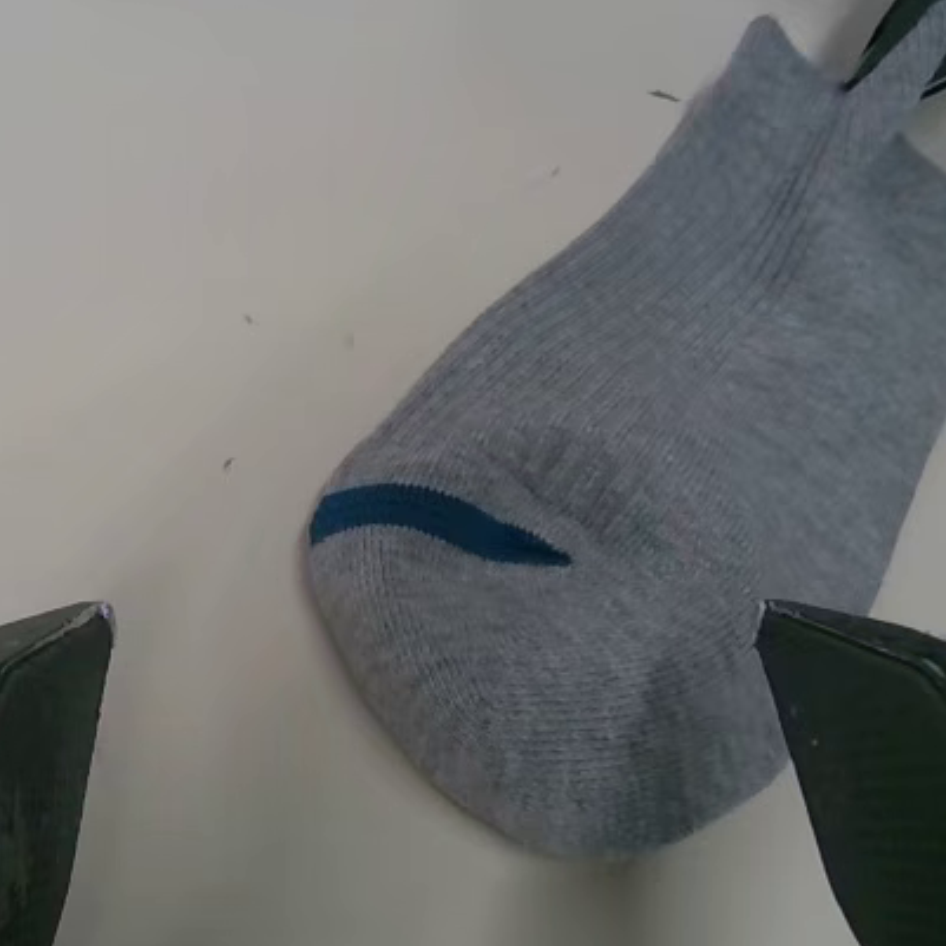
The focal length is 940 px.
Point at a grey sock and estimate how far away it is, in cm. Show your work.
Position in the image: (680, 430)
Edge pixels: (560, 254), (885, 559)
Apparent size = √((885 − 560)² + (559 − 254)²) = 446 px
Real size ≈ 6.8 cm
Distance = focal length × real size ÷ apparent size = 940 × 6.8 ÷ 446 = 14.3 cm
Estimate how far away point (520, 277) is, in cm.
16.5
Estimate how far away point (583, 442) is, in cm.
12.7
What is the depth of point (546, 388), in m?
0.131
